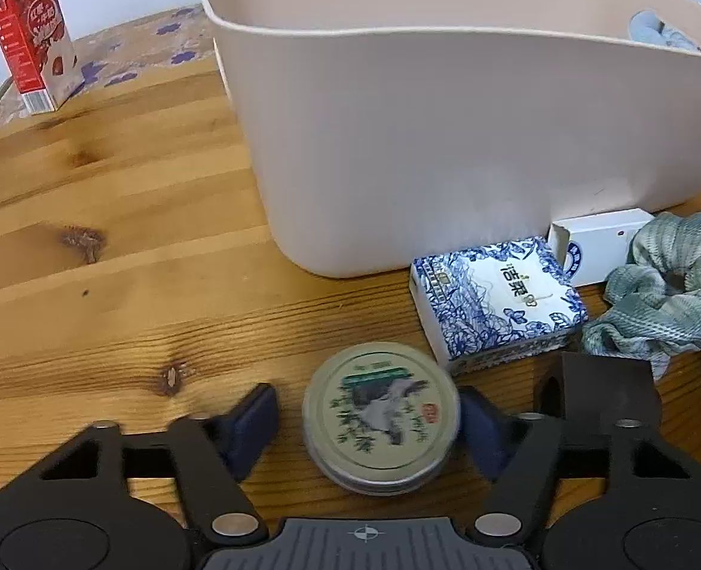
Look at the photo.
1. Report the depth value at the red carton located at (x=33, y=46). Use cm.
The red carton located at (x=33, y=46) sits about 26.0 centimetres away.
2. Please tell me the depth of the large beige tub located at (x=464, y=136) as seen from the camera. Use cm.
Maybe 12.7 centimetres.
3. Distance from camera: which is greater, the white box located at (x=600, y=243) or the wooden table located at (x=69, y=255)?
The wooden table is the more distant one.
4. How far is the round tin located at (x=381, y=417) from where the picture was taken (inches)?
5.2 inches, roughly.
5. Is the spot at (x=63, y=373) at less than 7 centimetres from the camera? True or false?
false
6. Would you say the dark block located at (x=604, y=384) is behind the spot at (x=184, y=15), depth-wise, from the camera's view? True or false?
false
